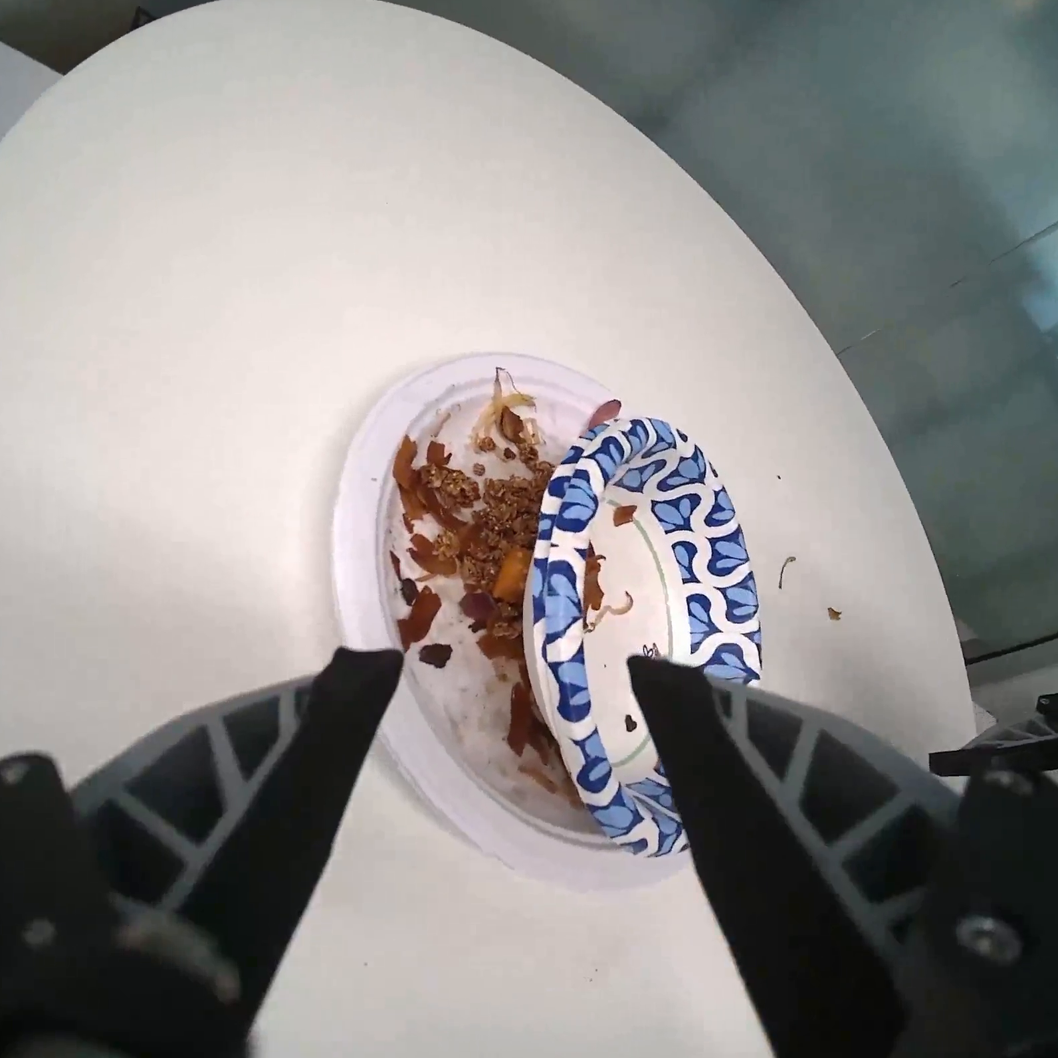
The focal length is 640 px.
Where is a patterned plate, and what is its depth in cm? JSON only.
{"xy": [638, 496], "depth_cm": 31.7}
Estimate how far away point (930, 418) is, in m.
1.097
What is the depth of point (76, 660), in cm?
18.2
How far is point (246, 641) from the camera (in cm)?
21.9
